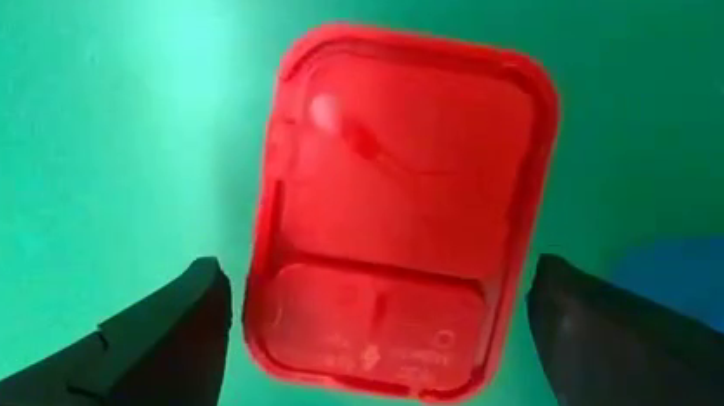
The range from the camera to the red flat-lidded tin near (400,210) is 103 millimetres.
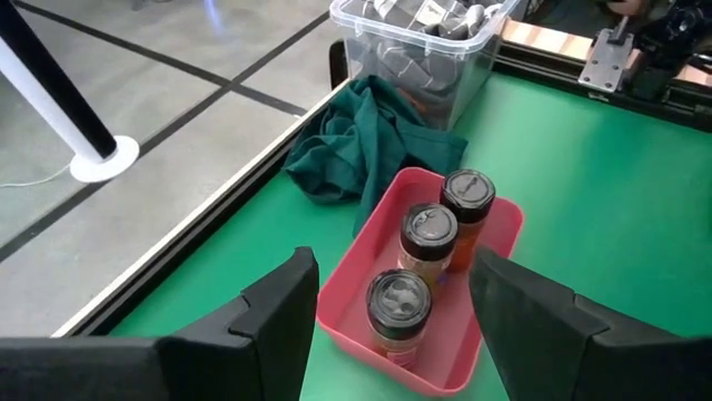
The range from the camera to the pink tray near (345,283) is 325 millimetres.
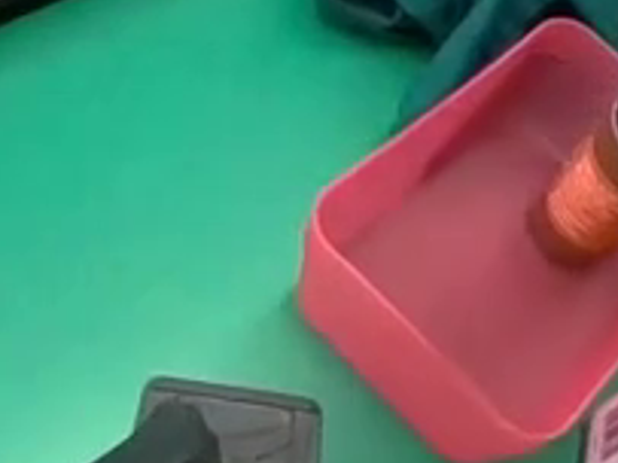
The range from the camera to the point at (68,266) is 411 millimetres.
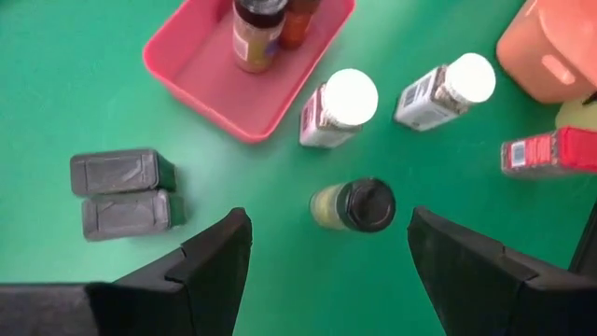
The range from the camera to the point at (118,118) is 300 millimetres.
